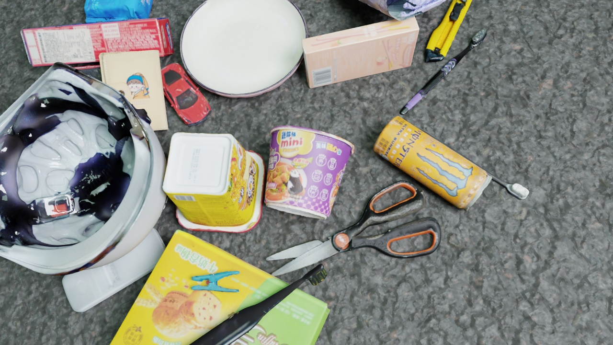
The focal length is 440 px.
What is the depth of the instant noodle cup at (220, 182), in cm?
55.4
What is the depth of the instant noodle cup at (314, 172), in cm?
56.1
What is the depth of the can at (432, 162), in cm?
57.5
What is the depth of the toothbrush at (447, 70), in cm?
64.3
